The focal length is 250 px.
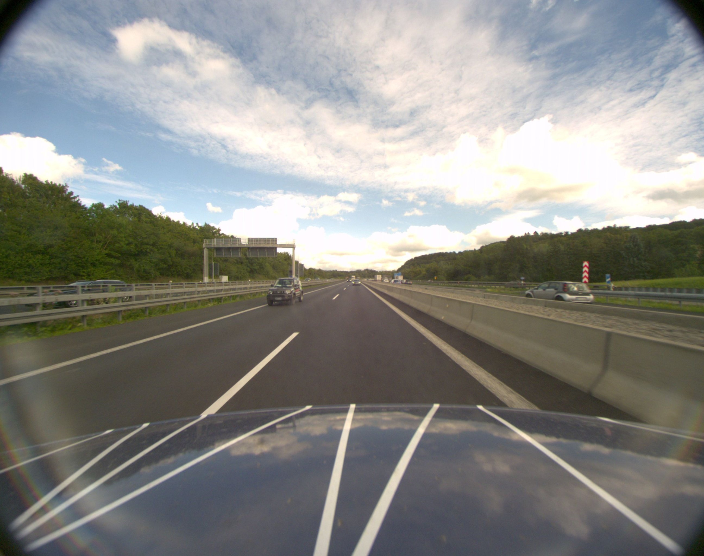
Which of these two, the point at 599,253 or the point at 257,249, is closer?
the point at 257,249

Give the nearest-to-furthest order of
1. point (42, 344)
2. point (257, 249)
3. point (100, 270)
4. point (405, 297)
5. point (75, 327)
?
1. point (42, 344)
2. point (75, 327)
3. point (405, 297)
4. point (100, 270)
5. point (257, 249)

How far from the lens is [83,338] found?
7610 millimetres

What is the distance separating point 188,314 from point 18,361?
700 cm

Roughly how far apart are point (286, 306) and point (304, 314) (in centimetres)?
379

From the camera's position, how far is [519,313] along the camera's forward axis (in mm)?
6819

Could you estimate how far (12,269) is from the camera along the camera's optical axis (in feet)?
72.7

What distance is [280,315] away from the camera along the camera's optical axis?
11703 mm

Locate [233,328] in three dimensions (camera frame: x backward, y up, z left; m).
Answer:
(-8.65, -1.68, 4.20)

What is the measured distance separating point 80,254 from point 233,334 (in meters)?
31.9

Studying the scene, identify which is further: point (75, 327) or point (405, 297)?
point (405, 297)

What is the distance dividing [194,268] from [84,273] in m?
18.7

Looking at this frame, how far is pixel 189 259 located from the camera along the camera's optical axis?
45.2m

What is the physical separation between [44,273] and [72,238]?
4.32 m

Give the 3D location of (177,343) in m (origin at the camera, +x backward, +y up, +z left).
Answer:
(-6.76, -1.72, 4.82)

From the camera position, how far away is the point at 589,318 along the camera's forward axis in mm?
5877

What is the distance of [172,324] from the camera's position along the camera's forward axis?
9.78 metres

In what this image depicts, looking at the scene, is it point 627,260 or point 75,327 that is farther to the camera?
point 627,260

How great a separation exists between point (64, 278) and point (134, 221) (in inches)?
521

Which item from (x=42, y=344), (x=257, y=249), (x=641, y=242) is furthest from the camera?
(x=641, y=242)

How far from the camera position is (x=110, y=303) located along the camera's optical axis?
12.0 meters

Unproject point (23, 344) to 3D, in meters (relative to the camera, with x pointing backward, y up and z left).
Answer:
(-7.25, -1.85, 9.66)

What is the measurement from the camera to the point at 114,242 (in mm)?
30980
